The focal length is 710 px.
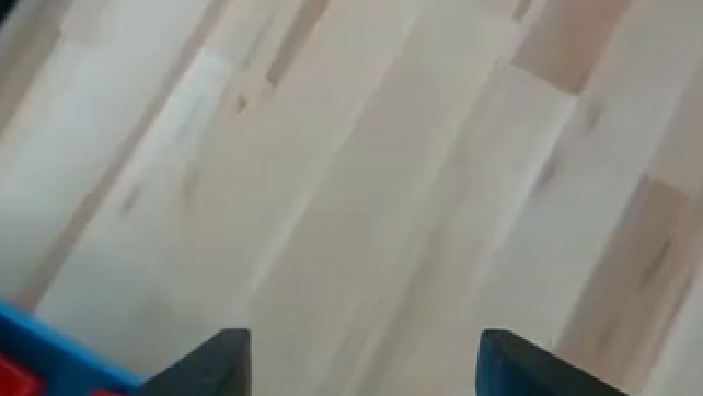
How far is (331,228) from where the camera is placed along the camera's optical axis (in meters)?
0.344

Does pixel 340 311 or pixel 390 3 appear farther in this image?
pixel 390 3

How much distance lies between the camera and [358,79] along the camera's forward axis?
362 millimetres

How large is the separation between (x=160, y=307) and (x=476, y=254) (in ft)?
0.502

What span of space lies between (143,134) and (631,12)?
256mm

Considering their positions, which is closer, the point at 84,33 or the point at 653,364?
the point at 653,364

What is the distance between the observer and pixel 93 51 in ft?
1.182

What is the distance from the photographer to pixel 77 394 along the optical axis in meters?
0.318

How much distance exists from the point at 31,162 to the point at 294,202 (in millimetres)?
133

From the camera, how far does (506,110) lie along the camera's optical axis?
0.361 metres

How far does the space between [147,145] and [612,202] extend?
0.753 feet

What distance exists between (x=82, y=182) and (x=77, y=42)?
0.074 metres

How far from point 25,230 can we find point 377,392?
0.616 feet

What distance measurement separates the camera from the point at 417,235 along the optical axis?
345 millimetres

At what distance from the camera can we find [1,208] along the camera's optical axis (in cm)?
34.0

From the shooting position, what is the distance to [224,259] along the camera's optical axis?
0.338 meters

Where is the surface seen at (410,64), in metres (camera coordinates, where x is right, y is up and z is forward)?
(0.029, 0.067, 0.365)

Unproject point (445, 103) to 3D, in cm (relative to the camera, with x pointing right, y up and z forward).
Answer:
(4.6, 4.6, 36.1)

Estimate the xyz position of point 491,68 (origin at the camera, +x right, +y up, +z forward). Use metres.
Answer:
(0.070, 0.064, 0.366)

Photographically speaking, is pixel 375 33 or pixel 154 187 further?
pixel 375 33

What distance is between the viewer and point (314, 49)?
1.198 feet
